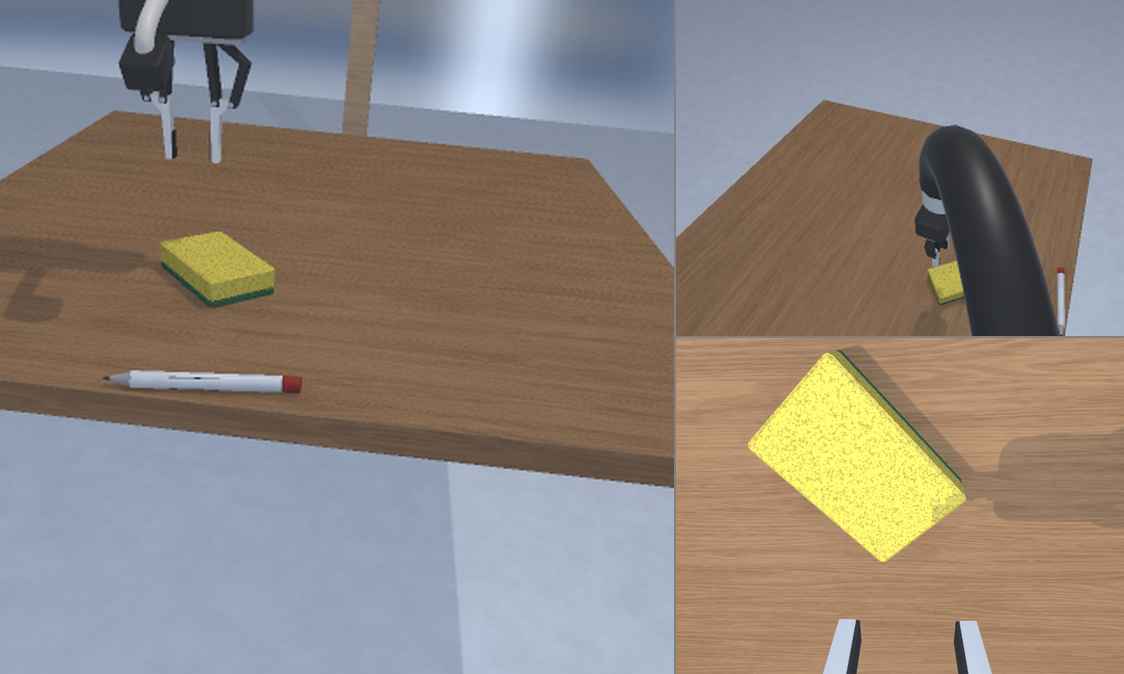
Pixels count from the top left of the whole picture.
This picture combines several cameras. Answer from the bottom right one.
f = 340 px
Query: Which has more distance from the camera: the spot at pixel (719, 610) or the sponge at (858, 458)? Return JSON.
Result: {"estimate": "spot at pixel (719, 610)"}
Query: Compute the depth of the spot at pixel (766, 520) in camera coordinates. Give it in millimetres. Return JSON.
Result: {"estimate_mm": 233}
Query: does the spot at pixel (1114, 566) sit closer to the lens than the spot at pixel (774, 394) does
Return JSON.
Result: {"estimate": false}
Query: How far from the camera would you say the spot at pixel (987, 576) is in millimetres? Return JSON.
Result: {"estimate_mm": 246}
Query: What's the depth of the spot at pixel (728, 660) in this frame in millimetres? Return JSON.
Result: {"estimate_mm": 306}
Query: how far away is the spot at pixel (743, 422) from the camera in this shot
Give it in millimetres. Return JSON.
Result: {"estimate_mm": 202}
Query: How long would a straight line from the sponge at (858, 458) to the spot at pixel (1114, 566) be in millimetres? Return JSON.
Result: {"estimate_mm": 194}
